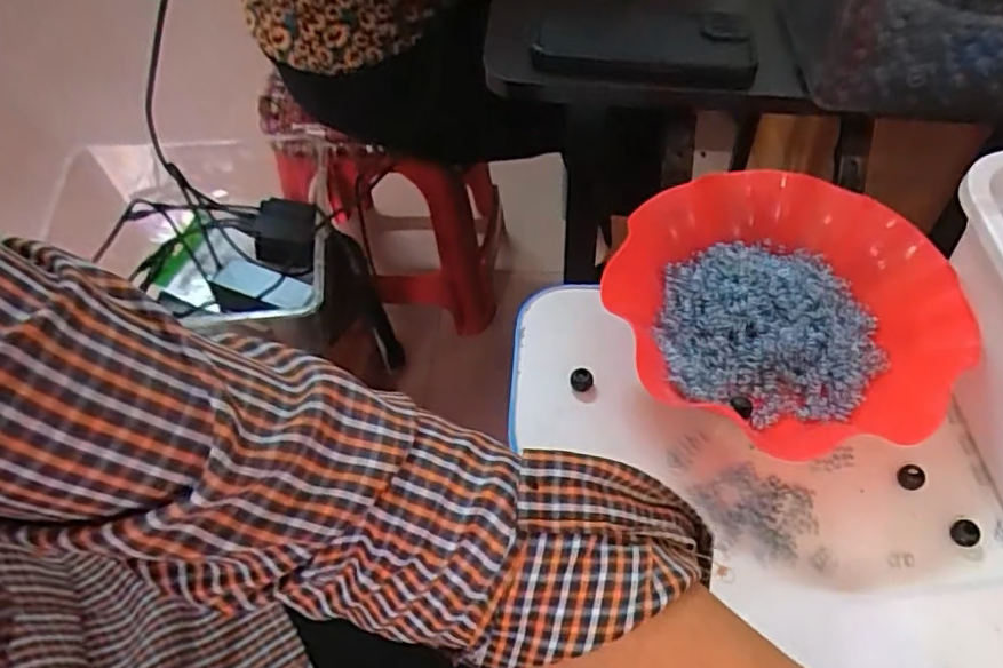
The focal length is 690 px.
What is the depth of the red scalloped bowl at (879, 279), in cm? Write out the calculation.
Opposite edges: (604, 306), (970, 306)
Real size ≈ 24.9 cm
Size in the image = 970 - 604 = 366 px
Depth = focal length × real size / size in the image = 690 × 24.9 / 366 = 46.9 cm
